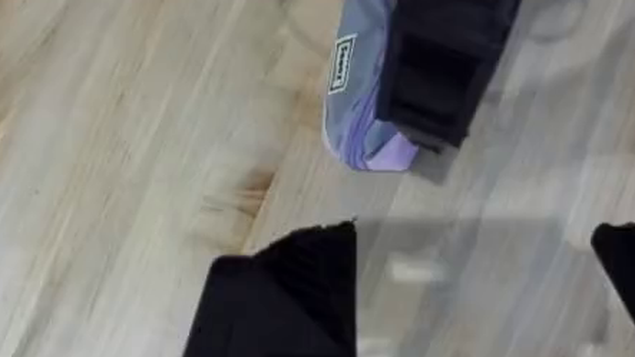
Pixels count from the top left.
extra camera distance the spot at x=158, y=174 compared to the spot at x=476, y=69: 21 centimetres
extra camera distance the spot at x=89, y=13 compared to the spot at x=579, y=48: 8 centimetres
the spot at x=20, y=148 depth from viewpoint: 45 centimetres
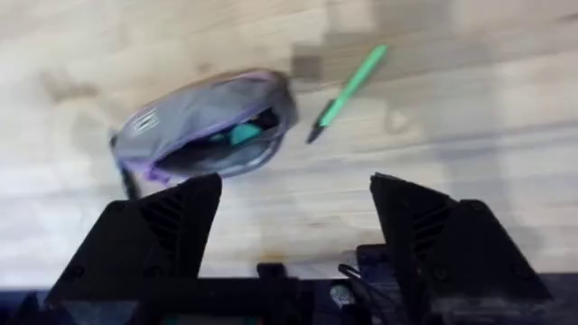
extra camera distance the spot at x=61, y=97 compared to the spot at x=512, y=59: 13 centimetres
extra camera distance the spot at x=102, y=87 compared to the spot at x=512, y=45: 11 centimetres
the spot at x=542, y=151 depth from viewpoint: 38 centimetres
